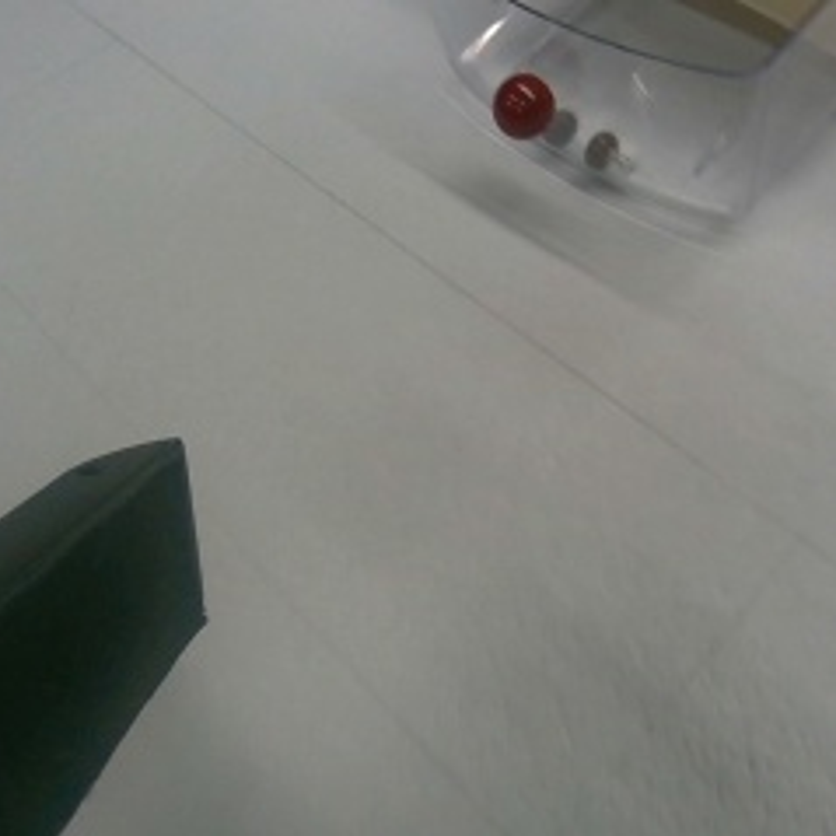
The red knob is approximately 1.6 cm in width.
The camera sees the red knob at a depth of 20.2 cm.
